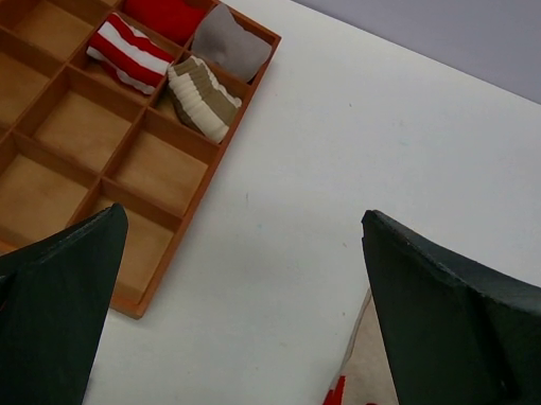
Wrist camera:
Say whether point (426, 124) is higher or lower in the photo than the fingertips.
Higher.
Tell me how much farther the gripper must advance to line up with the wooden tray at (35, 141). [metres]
~0.167 m.
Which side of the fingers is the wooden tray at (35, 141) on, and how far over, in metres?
Left by 0.195 m.
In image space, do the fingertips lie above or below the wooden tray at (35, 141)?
Below.
